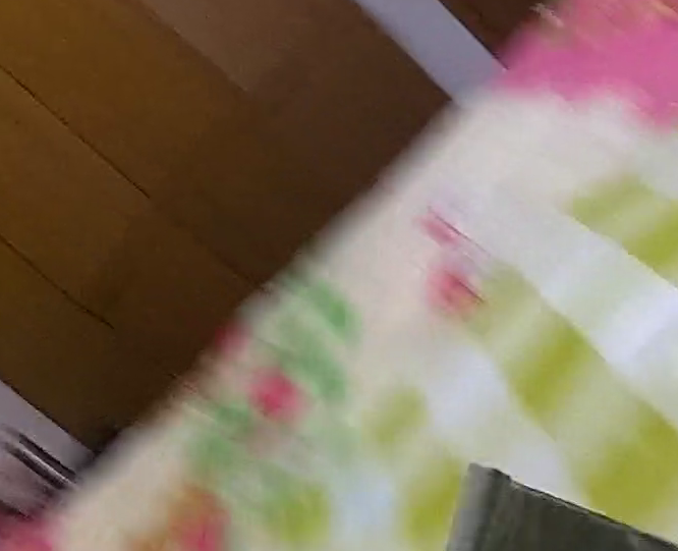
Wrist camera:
(1) Compare the spot at pixel column 91, row 317 with the spot at pixel column 298, row 448: which one is closer to the camera?
1. the spot at pixel column 91, row 317
2. the spot at pixel column 298, row 448
Solution: 2. the spot at pixel column 298, row 448
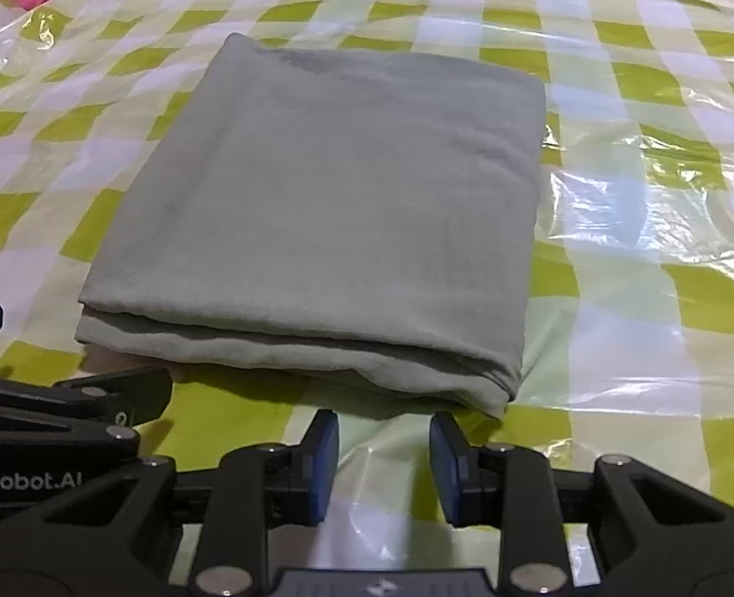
(2) Compare the spot at pixel column 637, row 154 with the spot at pixel column 401, row 27: which one is closer to the camera?
1. the spot at pixel column 637, row 154
2. the spot at pixel column 401, row 27
Solution: 1. the spot at pixel column 637, row 154
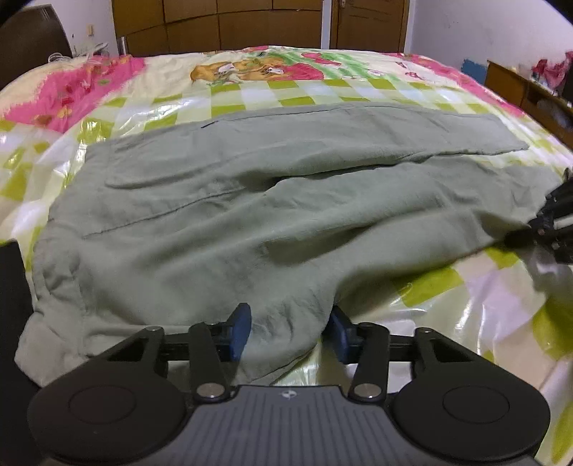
(3) Compare the spot at pixel column 109, row 119 with the spot at pixel column 407, row 164: which one is closer to the camera?
1. the spot at pixel column 407, row 164
2. the spot at pixel column 109, row 119
Solution: 1. the spot at pixel column 407, row 164
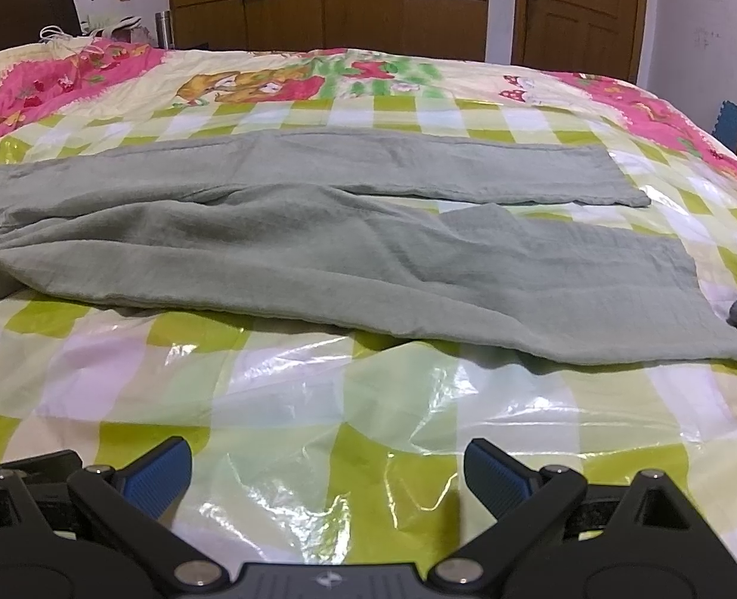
(4) Compare the spot at pixel column 498, row 420 with the spot at pixel column 78, row 43: which one is closer to the camera?
1. the spot at pixel column 78, row 43
2. the spot at pixel column 498, row 420
Solution: 2. the spot at pixel column 498, row 420
